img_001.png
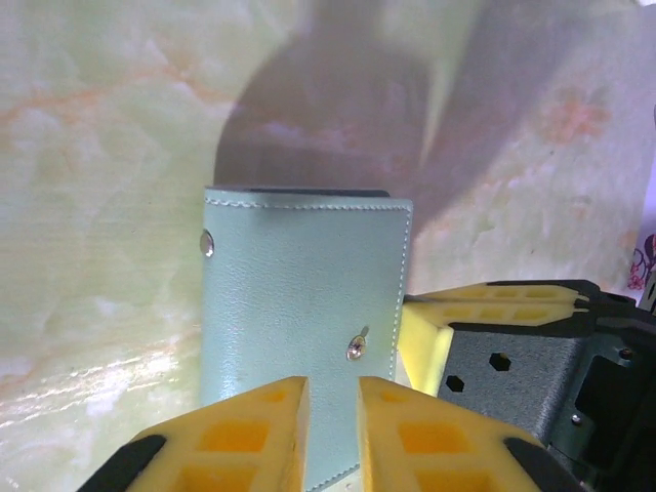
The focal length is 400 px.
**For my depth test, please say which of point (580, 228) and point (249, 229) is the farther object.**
Point (580, 228)

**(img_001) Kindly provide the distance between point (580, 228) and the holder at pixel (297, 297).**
0.337 m

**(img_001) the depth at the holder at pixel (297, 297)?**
0.121 m

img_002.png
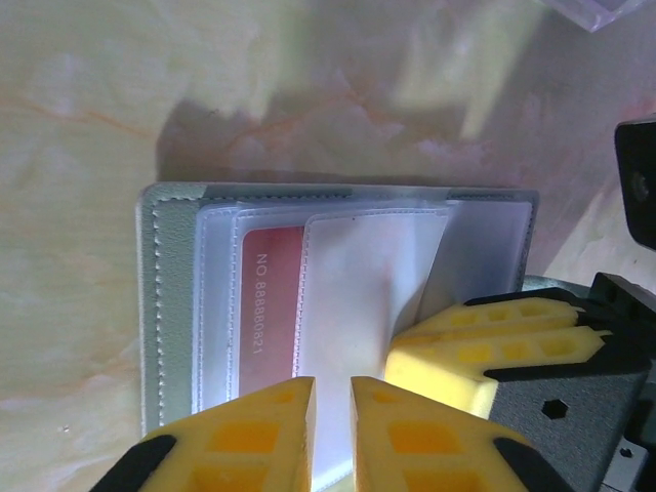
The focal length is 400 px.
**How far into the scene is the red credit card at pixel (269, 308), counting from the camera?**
0.105 m

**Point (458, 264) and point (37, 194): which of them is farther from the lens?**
Point (458, 264)

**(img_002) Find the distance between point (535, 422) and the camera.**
0.106 m

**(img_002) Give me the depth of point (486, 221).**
0.154 m

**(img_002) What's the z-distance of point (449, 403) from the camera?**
0.115 m

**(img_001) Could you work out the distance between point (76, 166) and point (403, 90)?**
0.126 m

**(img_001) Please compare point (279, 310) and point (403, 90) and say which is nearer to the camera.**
Point (279, 310)

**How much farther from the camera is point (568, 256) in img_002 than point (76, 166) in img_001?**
0.122 m

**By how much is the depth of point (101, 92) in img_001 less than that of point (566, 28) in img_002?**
0.067 m

